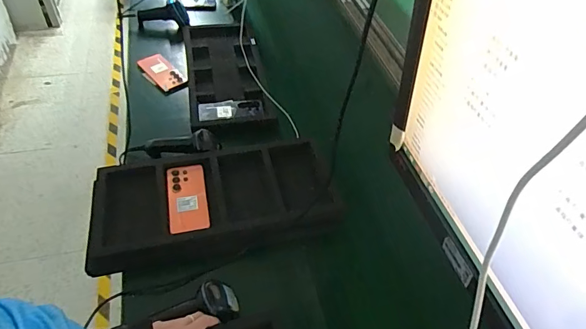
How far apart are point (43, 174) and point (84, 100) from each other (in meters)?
0.520

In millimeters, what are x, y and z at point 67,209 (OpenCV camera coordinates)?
(-921, 185, 1653)

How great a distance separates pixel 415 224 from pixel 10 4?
8.652 ft

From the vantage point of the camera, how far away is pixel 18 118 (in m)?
1.958

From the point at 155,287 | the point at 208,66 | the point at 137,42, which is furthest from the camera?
the point at 137,42

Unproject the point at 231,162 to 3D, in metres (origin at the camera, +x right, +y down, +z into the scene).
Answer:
(-0.137, -0.004, 0.901)

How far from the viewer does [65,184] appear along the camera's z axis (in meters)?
1.738

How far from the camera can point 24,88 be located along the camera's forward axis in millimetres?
2096

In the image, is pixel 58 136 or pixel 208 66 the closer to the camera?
pixel 208 66

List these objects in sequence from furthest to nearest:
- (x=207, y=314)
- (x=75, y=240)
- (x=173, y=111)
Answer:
(x=75, y=240)
(x=173, y=111)
(x=207, y=314)

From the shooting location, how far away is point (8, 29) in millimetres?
2306

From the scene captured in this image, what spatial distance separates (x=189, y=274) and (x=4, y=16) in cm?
232.2

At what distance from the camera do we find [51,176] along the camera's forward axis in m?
1.755

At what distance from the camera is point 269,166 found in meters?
0.901

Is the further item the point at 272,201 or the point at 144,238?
the point at 272,201

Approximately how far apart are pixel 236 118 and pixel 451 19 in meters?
0.811

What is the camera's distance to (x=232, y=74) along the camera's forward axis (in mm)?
1165

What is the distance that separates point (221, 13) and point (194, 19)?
0.099 meters

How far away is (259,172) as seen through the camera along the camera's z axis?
88.6 cm

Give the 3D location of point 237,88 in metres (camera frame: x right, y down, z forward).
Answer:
(-0.154, -0.211, 1.117)

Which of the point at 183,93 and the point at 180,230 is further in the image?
the point at 183,93

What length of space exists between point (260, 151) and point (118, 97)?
153.7 centimetres

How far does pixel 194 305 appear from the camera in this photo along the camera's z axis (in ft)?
2.209
